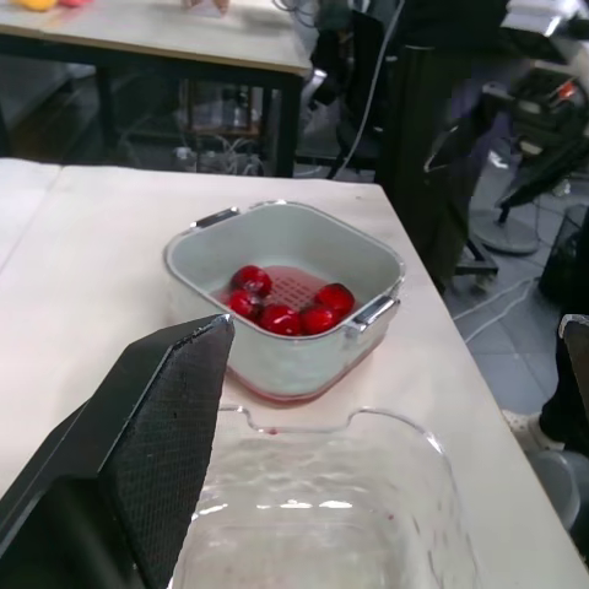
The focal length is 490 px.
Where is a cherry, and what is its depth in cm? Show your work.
Location: (250, 279)
Edges: (234, 273), (272, 285)
Span in pixels = sqrt((272 - 234)**2 + (285 - 273)**2) = 40 px
Physical span ~ 3.2 cm
Distance from the camera = focal length * physical span / span in pixels = 490 * 3.2 / 40 = 39.2 cm
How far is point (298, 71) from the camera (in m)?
1.09
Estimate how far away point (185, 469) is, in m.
0.08
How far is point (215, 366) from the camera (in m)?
0.09
